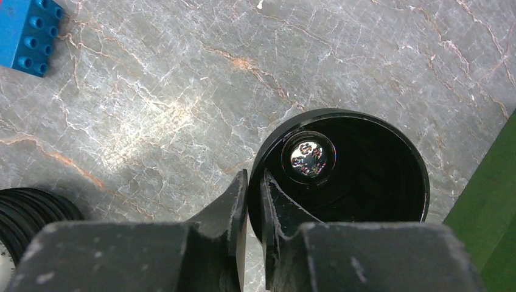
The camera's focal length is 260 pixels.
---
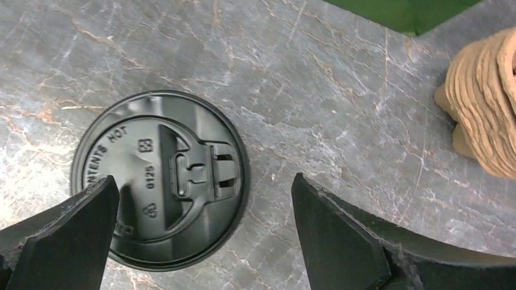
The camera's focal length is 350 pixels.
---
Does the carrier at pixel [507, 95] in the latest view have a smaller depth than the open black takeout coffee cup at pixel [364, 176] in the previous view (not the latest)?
no
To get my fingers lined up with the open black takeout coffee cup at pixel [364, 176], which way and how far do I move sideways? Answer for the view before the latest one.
7.0cm right
